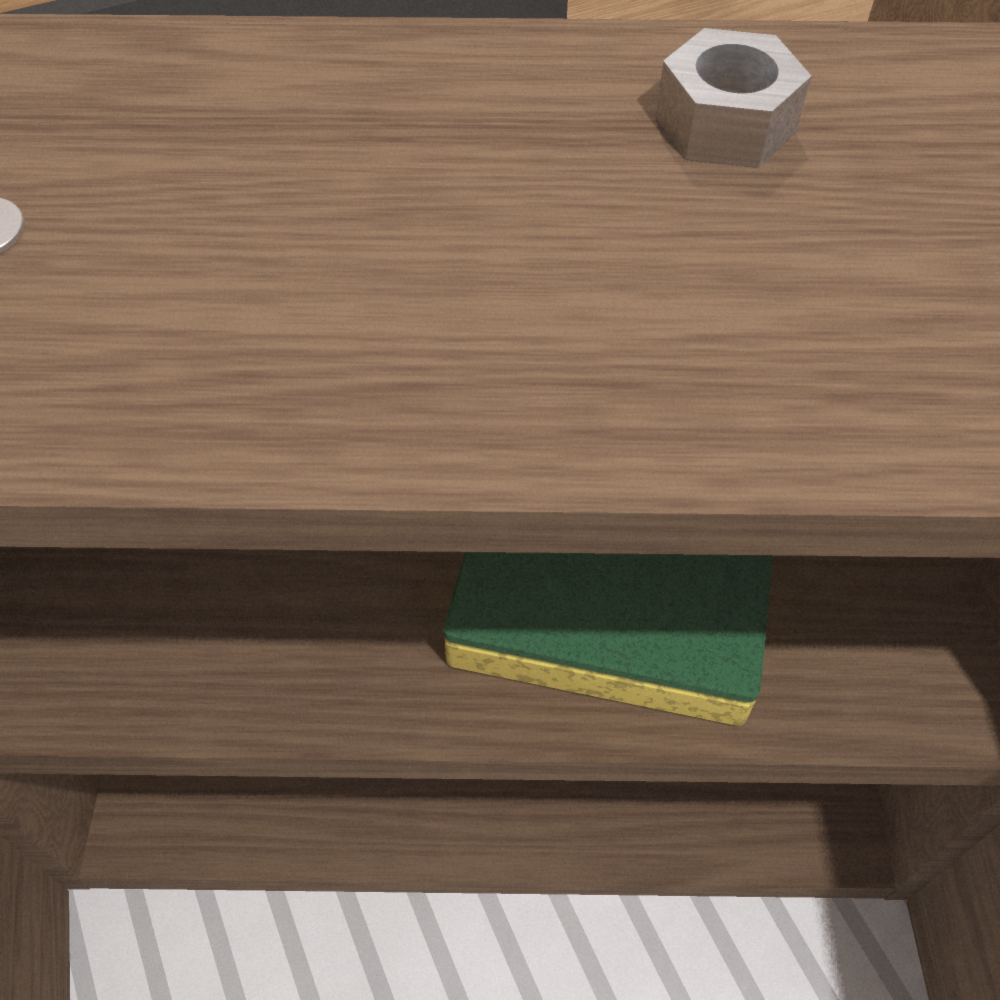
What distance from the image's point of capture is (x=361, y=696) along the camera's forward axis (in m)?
0.343

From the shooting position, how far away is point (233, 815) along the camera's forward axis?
0.461 metres

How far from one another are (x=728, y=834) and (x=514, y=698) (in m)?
0.166

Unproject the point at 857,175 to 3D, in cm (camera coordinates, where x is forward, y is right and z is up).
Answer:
(27.5, 9.1, 8.3)

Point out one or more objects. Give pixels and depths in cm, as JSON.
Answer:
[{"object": "nut", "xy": [727, 115], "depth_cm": 26.6}]

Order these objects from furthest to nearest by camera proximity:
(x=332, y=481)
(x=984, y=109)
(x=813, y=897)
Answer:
(x=813, y=897)
(x=984, y=109)
(x=332, y=481)

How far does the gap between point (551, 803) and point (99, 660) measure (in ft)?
0.672

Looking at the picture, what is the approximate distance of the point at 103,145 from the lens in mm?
281

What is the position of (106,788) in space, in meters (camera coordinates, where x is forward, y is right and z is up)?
(0.467, -0.170, -0.124)

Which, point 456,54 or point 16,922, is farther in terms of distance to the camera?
point 16,922

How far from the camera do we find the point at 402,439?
227mm

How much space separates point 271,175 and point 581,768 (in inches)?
7.67

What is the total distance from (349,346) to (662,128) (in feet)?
0.357

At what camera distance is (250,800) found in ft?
1.523

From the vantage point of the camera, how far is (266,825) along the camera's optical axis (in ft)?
1.503

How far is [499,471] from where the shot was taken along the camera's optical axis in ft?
0.731

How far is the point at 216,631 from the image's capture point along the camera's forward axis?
35.6 centimetres

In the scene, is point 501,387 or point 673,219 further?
point 673,219
